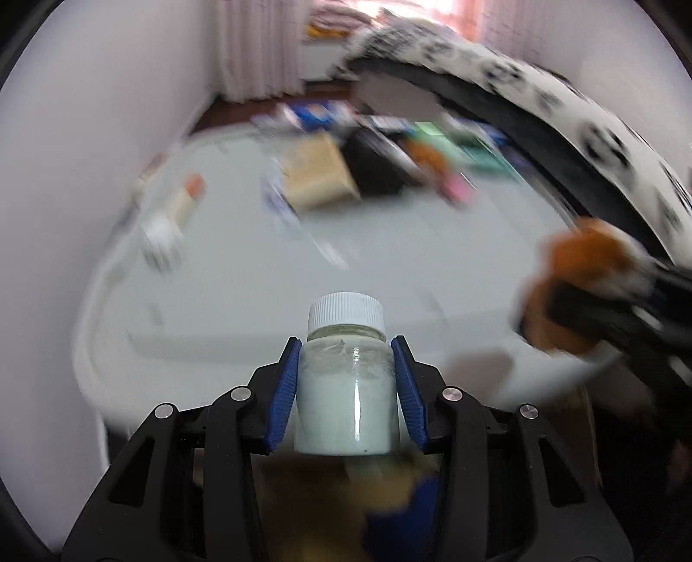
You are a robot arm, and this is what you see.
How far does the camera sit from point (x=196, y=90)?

41.5in

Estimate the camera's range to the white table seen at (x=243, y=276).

8.2in

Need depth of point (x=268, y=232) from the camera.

9.5in

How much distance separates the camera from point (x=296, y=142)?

13.6in

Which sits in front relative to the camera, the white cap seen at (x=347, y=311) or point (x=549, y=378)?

the white cap seen at (x=347, y=311)

